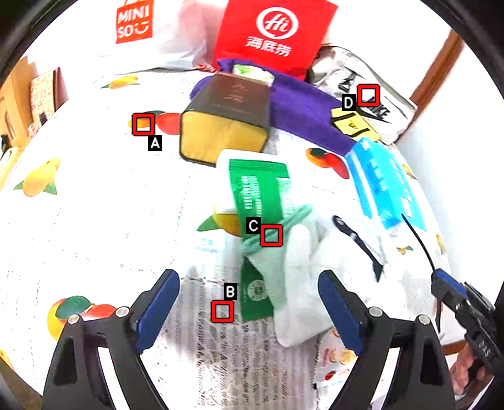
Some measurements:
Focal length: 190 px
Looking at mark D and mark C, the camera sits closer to mark C.
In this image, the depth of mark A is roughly 198 millimetres.
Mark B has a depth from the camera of 129 millimetres.
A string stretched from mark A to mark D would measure 497 millimetres.
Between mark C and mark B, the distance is 66 millimetres.
